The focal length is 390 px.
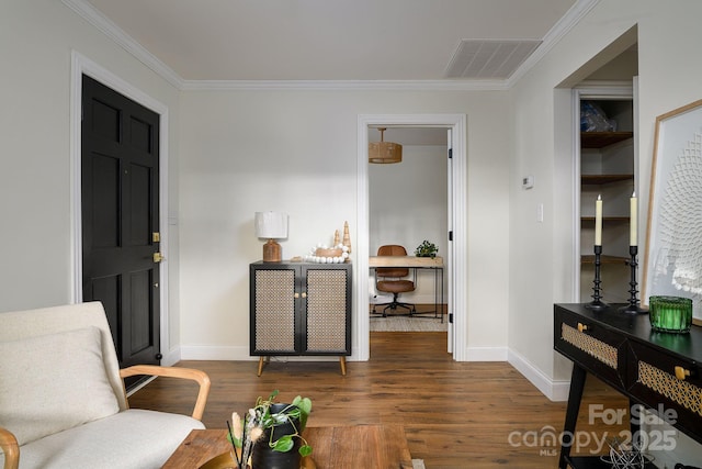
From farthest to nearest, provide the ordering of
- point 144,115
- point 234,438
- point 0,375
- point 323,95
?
1. point 323,95
2. point 144,115
3. point 0,375
4. point 234,438

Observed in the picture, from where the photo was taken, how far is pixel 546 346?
282 centimetres

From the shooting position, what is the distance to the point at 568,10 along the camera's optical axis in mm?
2383

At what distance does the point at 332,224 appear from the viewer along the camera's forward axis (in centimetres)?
355

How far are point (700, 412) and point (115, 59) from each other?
135 inches

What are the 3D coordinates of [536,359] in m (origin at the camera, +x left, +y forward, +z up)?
(-1.41, 2.97, -0.95)

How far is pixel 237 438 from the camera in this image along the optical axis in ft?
3.47

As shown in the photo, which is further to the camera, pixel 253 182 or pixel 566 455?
pixel 253 182

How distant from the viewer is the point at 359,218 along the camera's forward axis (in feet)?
11.6

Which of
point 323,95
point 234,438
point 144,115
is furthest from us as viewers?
point 323,95

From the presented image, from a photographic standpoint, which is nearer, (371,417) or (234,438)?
(234,438)

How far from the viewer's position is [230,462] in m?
1.15

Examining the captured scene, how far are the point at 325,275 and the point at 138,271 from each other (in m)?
1.41

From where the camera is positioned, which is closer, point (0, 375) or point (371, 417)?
point (0, 375)

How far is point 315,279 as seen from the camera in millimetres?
3170

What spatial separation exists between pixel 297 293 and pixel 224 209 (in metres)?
1.08

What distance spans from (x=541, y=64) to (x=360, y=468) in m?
2.97

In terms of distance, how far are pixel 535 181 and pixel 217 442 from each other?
2.75 meters

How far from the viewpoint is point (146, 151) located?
306 centimetres

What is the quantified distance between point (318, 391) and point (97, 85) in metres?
2.53

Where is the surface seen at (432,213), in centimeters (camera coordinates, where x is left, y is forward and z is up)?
(-130, 624, 33)

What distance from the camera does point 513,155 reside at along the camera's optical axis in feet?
11.3

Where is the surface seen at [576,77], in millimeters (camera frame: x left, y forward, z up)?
(-1459, 2533, 1015)
